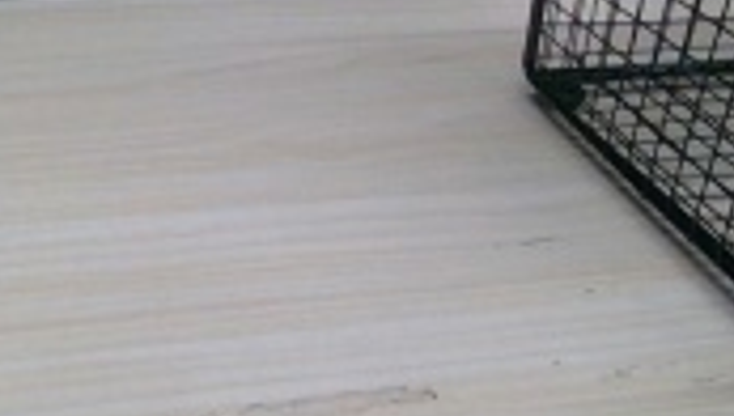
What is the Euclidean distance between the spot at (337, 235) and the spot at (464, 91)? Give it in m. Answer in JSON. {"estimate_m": 0.128}
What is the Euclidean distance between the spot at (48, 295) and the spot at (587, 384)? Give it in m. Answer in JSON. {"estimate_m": 0.148}
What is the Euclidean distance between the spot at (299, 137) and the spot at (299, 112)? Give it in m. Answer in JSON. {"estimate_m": 0.023}
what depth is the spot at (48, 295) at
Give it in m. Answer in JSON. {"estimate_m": 0.256}
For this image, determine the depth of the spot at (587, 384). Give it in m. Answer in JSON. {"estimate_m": 0.237}
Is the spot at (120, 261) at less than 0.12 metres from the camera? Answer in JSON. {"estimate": false}
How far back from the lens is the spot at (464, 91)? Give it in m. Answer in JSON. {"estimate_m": 0.393}
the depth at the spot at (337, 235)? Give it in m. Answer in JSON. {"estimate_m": 0.291}
